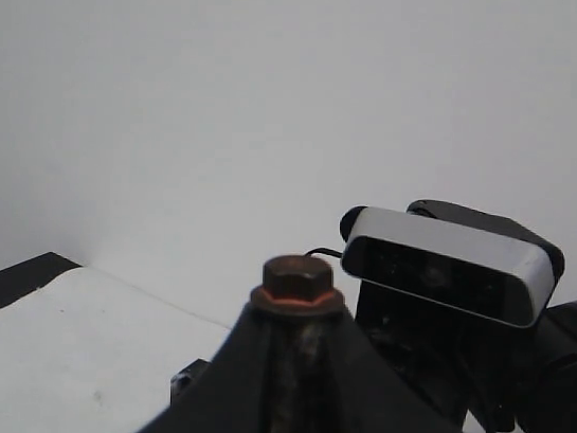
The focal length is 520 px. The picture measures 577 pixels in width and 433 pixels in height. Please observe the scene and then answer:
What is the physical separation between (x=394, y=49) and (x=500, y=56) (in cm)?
9.6

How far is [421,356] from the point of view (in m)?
0.21

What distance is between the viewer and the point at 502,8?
0.46 meters

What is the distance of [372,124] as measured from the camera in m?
0.54

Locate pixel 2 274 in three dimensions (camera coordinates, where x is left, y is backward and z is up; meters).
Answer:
(0.389, -0.718, -0.079)

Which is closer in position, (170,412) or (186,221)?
(170,412)

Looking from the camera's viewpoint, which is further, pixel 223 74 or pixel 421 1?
pixel 223 74

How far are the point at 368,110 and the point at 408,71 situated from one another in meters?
0.06

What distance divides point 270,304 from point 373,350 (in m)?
0.02

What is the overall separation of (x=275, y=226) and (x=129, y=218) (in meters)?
0.21

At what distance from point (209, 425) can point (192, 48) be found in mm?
562

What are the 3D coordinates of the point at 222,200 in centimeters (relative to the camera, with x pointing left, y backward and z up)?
(8.0, -63.8, 2.0)

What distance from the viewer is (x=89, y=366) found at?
2.003 feet

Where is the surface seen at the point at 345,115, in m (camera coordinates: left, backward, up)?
(-0.060, -0.547, 0.106)

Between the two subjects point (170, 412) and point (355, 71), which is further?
point (355, 71)

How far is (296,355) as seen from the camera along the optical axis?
0.10m

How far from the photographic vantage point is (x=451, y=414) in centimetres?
19.7

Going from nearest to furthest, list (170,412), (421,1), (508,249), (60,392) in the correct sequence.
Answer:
(170,412) < (508,249) < (421,1) < (60,392)

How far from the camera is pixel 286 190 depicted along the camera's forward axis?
0.60 metres

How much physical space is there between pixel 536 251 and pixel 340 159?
37.4 cm

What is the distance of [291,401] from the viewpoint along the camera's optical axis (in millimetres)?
102

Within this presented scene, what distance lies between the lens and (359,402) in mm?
78

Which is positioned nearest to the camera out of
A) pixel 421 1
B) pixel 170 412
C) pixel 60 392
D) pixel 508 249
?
pixel 170 412
